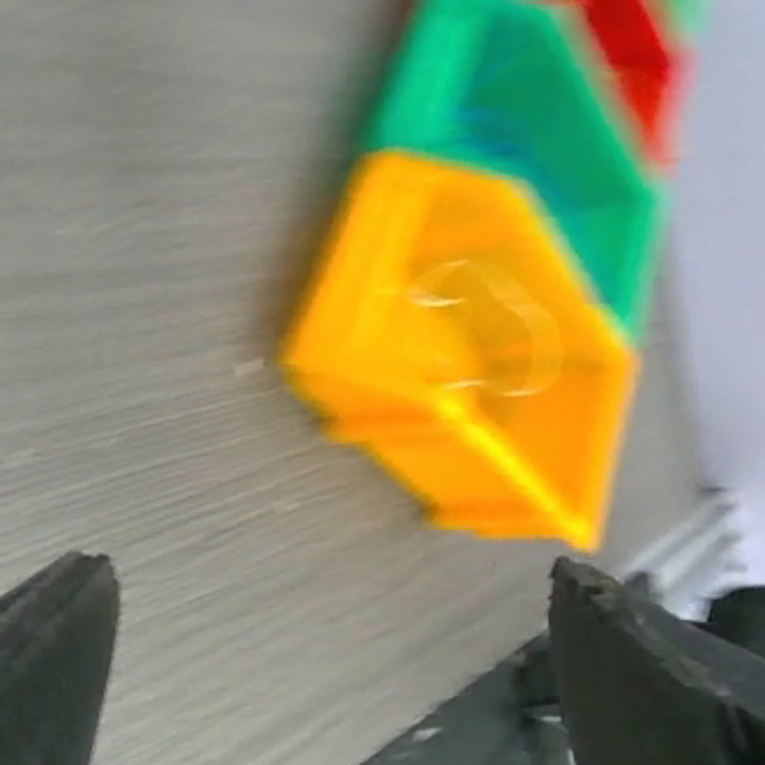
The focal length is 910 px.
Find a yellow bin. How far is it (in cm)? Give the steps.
Location: (452, 346)
Edge pixels: (426, 508), (504, 179)
Size in the image = sqrt((504 - 426)**2 + (508 - 179)**2) = 338 px
Actual size ~ 16.6 cm
Depth = focal length * actual size / size in the image = 910 * 16.6 / 338 = 44.7 cm
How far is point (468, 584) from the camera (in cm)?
50.2
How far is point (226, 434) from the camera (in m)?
0.373
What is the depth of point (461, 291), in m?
0.465
